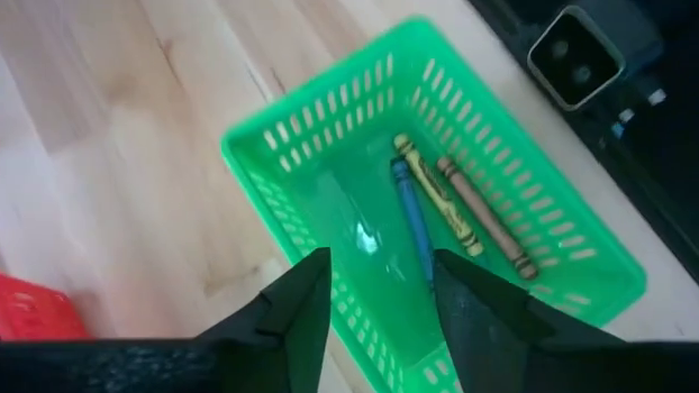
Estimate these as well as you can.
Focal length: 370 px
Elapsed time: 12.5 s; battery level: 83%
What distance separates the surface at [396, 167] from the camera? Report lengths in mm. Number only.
199
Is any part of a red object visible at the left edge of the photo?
Yes, at the lower left.
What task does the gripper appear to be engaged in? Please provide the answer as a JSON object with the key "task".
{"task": "picking up crayons from, or placing them into, a green basket"}
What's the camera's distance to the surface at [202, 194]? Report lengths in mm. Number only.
207
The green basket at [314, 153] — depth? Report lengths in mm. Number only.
199
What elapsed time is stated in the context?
12.5 s
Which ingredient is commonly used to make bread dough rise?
Yeast
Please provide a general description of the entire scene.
A green plastic basket with slotted sides sits on a light wood-patterned surface and holds a blue, a yellow and a brown crayon. Dark gripper fingers extend over it from the bottom of the photo. Part of a red object is visible at the lower left, and dark equipment is visible at the upper right.
